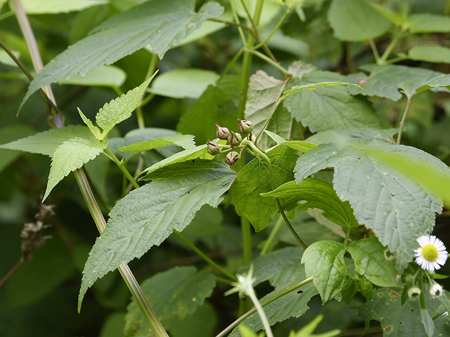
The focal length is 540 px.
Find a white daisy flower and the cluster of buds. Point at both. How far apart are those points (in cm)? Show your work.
White daisy flower: pixel (430, 253), depth: about 22.2 cm
Cluster of buds: pixel (231, 140), depth: about 23.3 cm
Offset across the image: about 9.4 cm
Depth offset = 23.3 - 22.2 = 1.1 cm
Distance = sqrt(offset across the image^2 + depth offset^2) = sqrt(9.4^2 + 1.1^2) = 9.5 cm
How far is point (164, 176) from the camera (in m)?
0.25
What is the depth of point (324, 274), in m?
0.22
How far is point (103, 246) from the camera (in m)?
0.22
